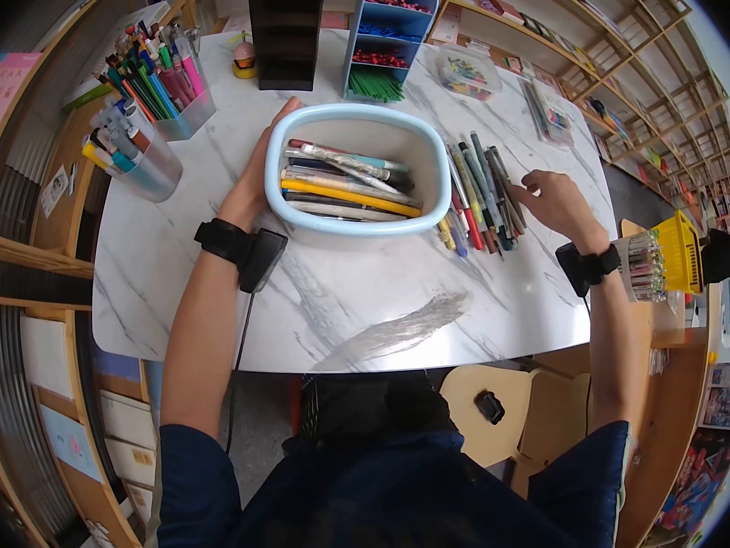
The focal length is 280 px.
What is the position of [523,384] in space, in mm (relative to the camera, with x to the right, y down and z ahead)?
(455, 314, 667)

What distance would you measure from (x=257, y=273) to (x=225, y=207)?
0.257 feet

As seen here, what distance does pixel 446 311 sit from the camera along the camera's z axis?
350mm

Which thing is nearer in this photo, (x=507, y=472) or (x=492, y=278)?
(x=492, y=278)

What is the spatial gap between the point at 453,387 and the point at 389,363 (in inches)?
15.89

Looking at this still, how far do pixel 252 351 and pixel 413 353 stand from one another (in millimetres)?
195

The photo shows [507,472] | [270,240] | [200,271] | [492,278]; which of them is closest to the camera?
[200,271]

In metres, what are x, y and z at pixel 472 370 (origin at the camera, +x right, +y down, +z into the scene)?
(0.272, 0.244, 0.649)

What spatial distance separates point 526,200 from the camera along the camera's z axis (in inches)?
12.99

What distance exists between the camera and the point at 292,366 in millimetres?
309

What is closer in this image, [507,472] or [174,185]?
[174,185]

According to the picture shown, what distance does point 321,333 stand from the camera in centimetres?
32.0

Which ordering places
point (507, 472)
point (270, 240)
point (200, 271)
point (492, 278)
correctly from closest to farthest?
point (200, 271)
point (270, 240)
point (492, 278)
point (507, 472)

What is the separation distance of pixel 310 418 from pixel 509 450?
25.09 inches

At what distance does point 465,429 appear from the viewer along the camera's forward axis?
62.1 cm

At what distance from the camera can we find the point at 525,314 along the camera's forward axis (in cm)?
37.3

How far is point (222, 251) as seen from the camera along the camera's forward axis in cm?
25.5

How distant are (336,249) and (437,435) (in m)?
0.34

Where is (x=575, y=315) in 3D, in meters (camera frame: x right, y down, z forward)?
(0.373, 0.073, 0.392)

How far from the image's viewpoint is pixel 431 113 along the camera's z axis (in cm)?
38.9

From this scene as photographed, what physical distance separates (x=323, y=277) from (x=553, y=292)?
364mm

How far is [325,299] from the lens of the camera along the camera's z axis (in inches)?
12.77
